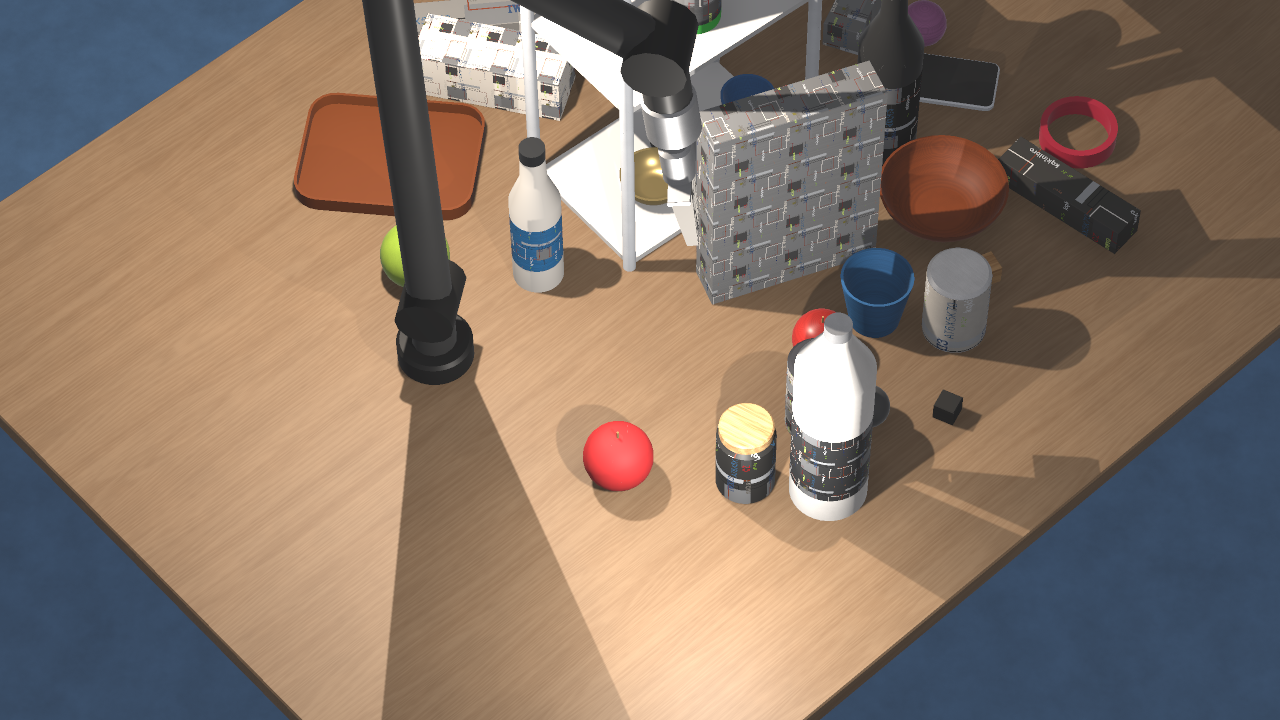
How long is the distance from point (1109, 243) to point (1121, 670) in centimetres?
72.1

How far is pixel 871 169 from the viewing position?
3.922 metres

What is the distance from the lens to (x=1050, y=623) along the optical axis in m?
4.558

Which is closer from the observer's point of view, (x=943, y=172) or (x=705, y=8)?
(x=705, y=8)

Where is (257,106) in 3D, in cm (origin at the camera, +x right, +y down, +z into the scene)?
(-46.5, -30.8, 419.8)

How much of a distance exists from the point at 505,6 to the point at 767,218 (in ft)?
1.710

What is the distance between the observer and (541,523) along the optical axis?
384.4cm

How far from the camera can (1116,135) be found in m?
4.129

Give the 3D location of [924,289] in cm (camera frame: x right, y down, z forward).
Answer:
(33.2, -8.2, 402.8)

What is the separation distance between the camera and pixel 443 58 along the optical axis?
415.0cm

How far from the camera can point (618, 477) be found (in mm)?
3819

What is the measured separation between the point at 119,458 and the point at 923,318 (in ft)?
3.049

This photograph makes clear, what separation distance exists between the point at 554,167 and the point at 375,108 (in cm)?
23.9

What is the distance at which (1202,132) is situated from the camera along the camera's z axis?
163.83 inches

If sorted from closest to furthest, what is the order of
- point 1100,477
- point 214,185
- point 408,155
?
1. point 408,155
2. point 1100,477
3. point 214,185

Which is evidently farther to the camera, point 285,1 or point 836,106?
point 285,1

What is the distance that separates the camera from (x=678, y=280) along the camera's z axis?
403.9 centimetres

